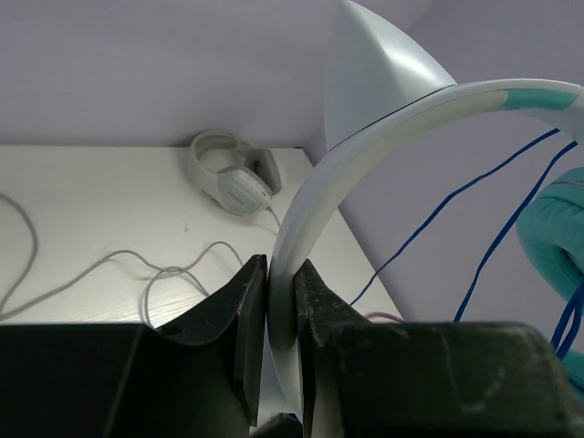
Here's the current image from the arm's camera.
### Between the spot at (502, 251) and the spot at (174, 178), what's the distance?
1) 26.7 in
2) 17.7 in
1)

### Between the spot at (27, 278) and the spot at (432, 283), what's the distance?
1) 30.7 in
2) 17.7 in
1)

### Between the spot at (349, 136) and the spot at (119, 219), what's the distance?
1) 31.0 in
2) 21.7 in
2)

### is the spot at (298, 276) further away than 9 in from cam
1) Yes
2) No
2)

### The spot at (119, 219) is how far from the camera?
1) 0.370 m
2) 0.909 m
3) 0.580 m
3)

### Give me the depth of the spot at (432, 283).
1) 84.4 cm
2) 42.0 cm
1)

